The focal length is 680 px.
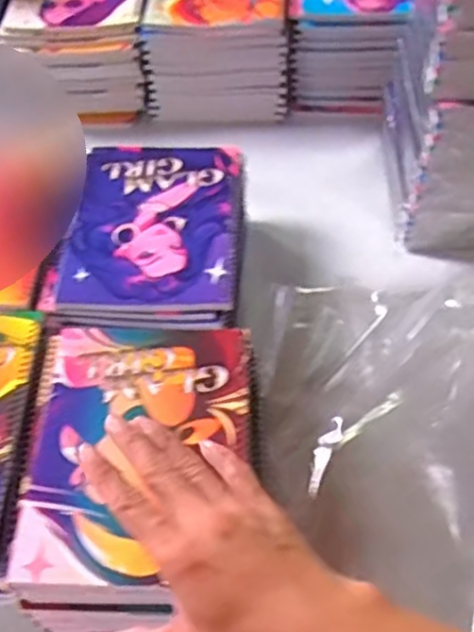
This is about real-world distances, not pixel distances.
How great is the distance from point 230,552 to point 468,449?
0.28 meters

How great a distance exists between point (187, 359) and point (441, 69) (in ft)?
0.94

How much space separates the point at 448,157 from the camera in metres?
0.57

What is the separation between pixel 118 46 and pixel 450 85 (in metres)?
0.37

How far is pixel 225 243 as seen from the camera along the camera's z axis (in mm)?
576

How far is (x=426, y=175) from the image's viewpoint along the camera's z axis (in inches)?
23.20

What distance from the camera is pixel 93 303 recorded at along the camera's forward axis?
547 millimetres

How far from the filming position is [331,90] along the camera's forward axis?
794 mm

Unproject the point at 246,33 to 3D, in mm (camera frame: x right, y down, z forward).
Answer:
(10, -289, 707)

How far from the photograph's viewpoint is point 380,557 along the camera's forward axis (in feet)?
1.60

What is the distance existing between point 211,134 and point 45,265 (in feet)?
1.01

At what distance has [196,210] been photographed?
601 mm

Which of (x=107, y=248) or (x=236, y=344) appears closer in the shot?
(x=236, y=344)

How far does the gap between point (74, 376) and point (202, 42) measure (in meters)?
0.40

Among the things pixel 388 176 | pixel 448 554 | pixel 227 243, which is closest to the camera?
pixel 448 554

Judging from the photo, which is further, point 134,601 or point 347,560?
point 347,560

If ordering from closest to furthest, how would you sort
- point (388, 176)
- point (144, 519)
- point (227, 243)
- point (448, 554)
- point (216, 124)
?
point (144, 519), point (448, 554), point (227, 243), point (388, 176), point (216, 124)

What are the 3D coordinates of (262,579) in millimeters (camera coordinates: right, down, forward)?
(12, 124, 314)

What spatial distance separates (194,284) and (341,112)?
33.1cm

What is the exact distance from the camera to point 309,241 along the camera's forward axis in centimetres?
66.9

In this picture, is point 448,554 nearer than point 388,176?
Yes

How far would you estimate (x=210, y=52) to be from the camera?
0.73 metres

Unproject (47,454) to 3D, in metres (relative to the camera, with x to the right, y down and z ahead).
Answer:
(-0.132, 0.097, 0.465)
